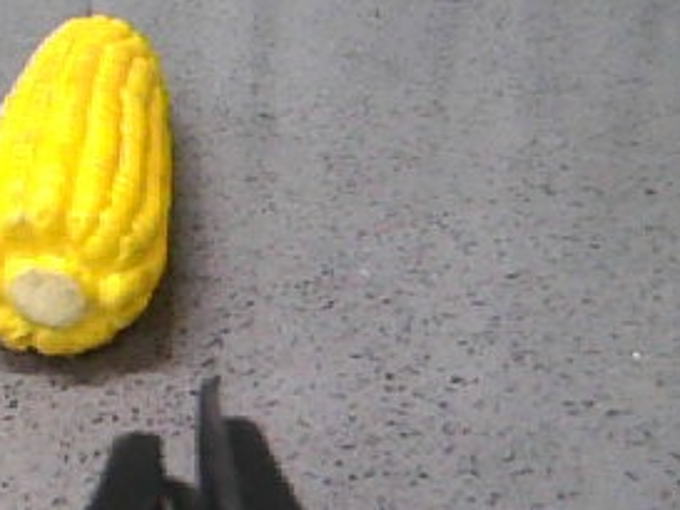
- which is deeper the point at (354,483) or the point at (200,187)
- The point at (200,187).
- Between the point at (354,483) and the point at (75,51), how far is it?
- 16.2 centimetres.
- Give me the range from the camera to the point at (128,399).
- 27.4 centimetres.
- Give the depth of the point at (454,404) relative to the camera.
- 28.1 centimetres.
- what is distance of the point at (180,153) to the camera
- 39.7 centimetres.
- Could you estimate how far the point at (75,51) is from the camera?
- 34.9 centimetres.
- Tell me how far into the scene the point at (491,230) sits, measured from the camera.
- 35.9 centimetres.
